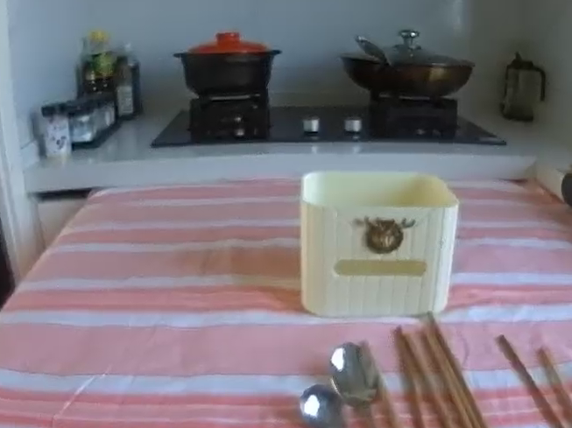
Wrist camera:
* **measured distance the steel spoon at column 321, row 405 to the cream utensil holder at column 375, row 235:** 193 millimeters
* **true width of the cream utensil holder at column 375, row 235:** 157 millimeters
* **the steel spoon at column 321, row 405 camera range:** 419 millimeters
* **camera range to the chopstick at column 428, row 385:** 467 millimeters
